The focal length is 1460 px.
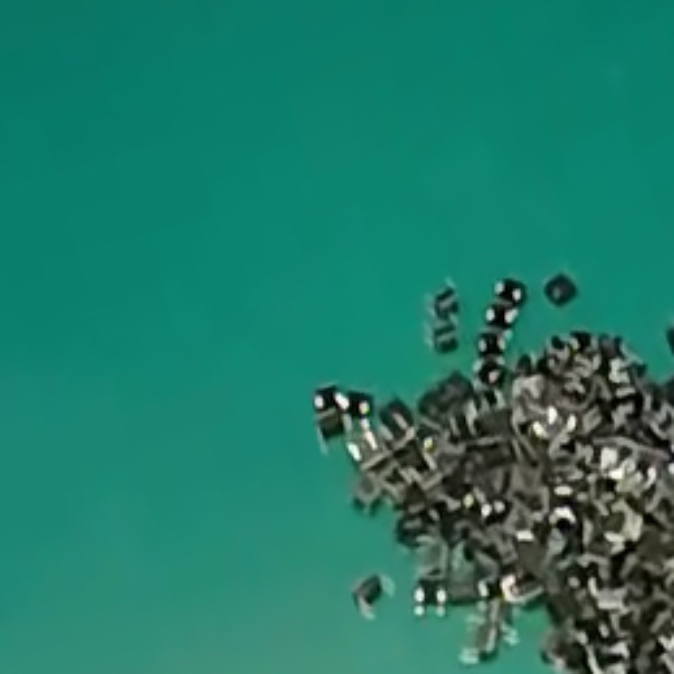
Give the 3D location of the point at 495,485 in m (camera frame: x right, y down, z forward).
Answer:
(0.035, 0.032, 0.321)

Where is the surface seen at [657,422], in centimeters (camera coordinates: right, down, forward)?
(7.2, 2.0, 32.8)

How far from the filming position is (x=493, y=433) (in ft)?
1.08

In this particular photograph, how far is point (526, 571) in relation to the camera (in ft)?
1.03

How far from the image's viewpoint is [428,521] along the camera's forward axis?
0.33 metres

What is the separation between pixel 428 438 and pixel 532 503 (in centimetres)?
3.1

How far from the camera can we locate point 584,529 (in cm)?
31.2

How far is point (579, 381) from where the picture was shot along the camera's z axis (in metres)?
0.33

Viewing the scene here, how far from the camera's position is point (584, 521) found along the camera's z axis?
0.31 metres

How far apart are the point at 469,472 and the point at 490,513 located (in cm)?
1.1

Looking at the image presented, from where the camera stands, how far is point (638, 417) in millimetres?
327

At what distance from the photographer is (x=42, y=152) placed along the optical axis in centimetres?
88.7

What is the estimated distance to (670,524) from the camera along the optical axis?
309 mm

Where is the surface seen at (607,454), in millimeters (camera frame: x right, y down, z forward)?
(60, 26, 321)
